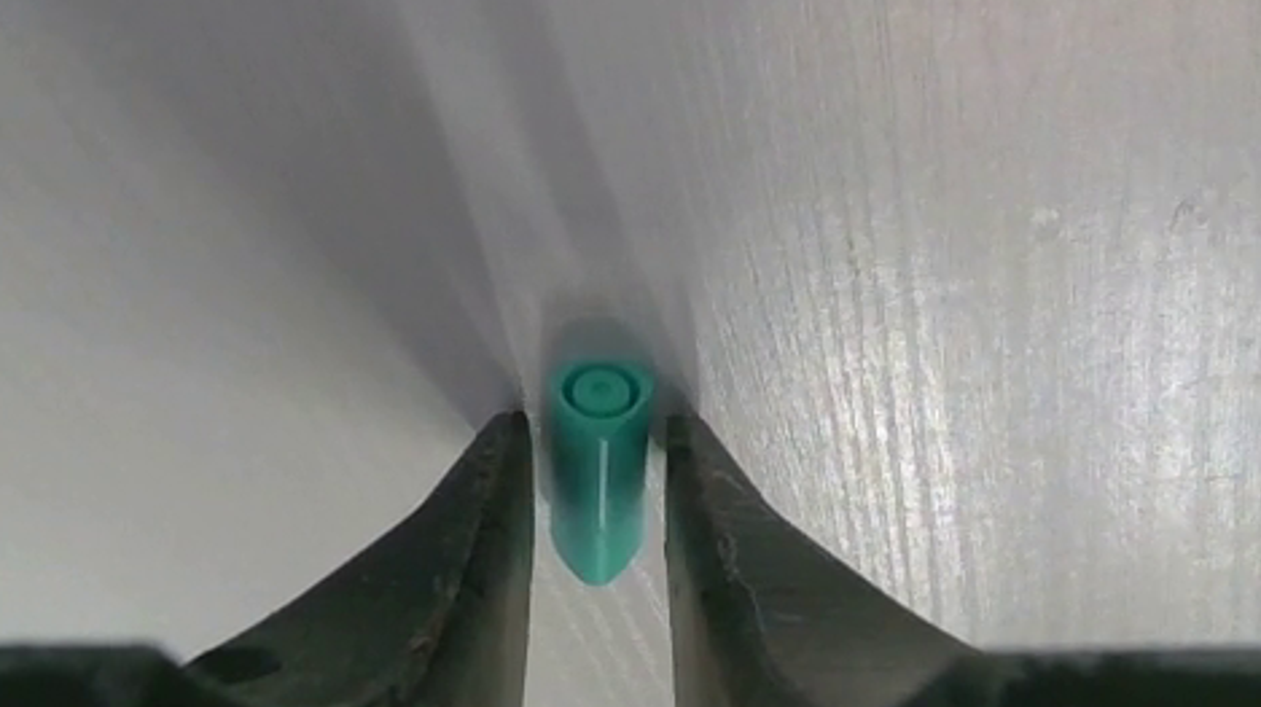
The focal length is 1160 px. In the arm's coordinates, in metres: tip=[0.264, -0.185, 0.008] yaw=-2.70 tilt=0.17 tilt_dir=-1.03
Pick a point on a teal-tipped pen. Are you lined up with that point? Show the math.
Teal-tipped pen: at (600, 391)
Where the gripper would land: (598, 431)
Error right in the image ≈ 0.001 m
Error up in the image ≈ 0.012 m
Image right, in the arm's axes = (cos(yaw), sin(yaw)) = (cos(-2.70), sin(-2.70)) = (-0.904, -0.427)
Image up, in the arm's axes = (-sin(yaw), cos(yaw)) = (0.427, -0.904)
Move = error right · image right + error up · image up = 0.001 · (-0.904, -0.427) + 0.012 · (0.427, -0.904) = (0.004, -0.011) m
Target = tip + move = (0.264, -0.185) + (0.004, -0.011) = (0.268, -0.196) m
Distance to move = √(0.004² + (-0.011)²) = 0.012 m
Lined up (within 0.02 m)? 0.012 < 0.02, so yes
